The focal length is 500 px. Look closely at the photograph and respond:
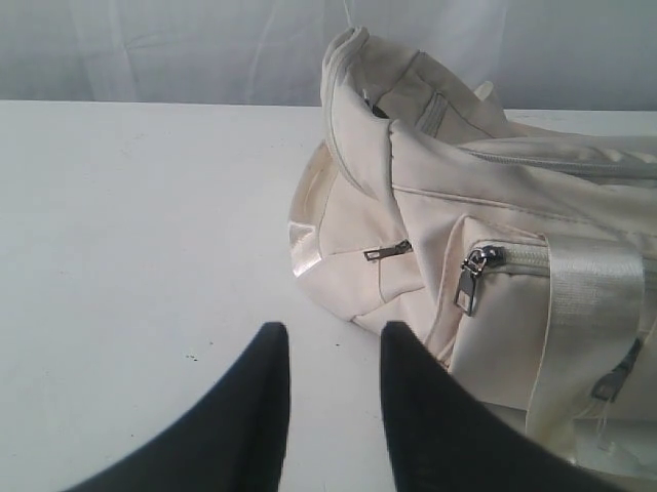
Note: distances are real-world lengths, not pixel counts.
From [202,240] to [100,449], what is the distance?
191 mm

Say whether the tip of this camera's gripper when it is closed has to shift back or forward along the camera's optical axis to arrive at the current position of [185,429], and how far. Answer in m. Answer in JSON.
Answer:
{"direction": "back", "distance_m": 0.046}

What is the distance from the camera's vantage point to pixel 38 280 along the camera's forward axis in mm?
378

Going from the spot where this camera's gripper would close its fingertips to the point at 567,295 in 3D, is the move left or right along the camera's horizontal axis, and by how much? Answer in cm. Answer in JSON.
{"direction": "right", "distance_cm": 10.1}

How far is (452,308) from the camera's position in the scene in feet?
0.83

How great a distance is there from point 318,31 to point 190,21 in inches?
7.16

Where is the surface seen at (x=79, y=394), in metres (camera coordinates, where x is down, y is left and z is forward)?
(0.100, 0.145, 0.298)

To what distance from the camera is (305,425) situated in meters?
0.28

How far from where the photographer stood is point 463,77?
78.4cm

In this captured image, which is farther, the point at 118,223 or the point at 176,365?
the point at 118,223

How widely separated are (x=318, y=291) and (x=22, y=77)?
2.072 feet

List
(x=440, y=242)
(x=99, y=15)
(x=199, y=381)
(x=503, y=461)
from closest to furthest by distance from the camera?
1. (x=503, y=461)
2. (x=440, y=242)
3. (x=199, y=381)
4. (x=99, y=15)

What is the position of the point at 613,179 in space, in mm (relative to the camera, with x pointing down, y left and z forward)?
(-22, -144, 257)

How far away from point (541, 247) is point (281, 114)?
51.6 cm

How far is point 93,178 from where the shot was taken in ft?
1.66

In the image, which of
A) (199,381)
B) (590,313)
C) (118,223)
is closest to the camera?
(590,313)

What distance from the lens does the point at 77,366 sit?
315 mm

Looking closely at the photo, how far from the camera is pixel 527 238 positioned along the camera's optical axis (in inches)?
9.06

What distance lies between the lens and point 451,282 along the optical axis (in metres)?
0.25

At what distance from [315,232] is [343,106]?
11.8 cm

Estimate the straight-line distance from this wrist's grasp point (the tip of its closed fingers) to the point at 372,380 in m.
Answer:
0.20

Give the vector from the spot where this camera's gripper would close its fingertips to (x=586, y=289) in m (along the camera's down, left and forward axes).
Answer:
(-0.004, -0.109, 0.097)

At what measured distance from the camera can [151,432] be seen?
0.28m

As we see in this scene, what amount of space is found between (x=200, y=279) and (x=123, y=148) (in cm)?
25.9

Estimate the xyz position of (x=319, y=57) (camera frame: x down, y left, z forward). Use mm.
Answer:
(-248, 11, 759)

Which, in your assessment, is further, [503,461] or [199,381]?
[199,381]
